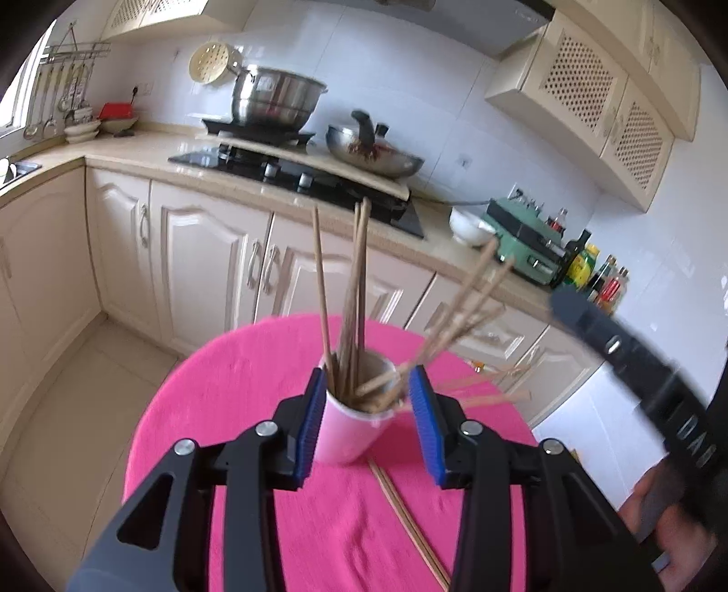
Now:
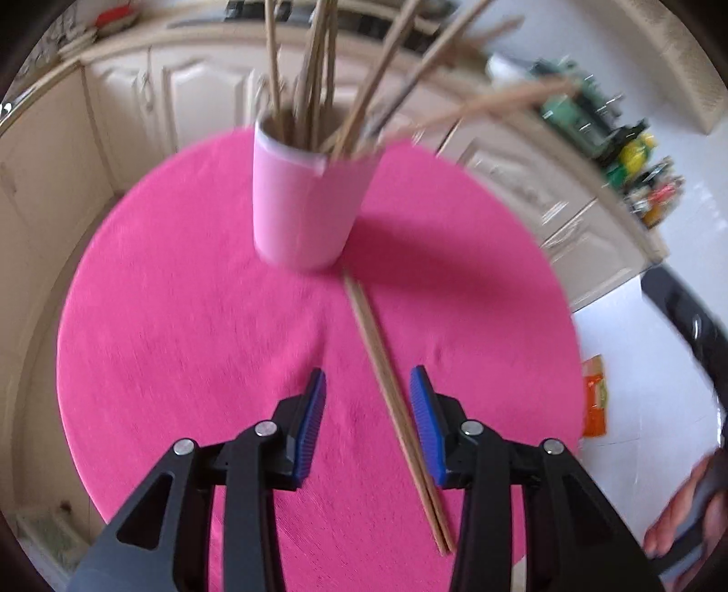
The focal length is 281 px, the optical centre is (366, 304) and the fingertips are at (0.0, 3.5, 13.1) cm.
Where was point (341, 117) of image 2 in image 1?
[371, 374]
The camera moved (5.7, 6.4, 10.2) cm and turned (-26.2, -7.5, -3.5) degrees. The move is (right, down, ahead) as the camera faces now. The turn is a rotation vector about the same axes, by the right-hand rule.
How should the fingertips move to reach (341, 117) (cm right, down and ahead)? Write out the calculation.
In image 1: (371, 374)
Lens distortion: too large to triangulate
Estimated depth ~ 16.5 cm
Right of the camera ~ -1.8 cm
Down from the camera ~ -13.2 cm
Offset = (right, down, depth) - fingertips = (-1.8, -13.2, 16.5) - (0.0, 3.5, 13.1) = (-1.8, -16.7, 3.4) cm
Is that point where the fingertips would close? no
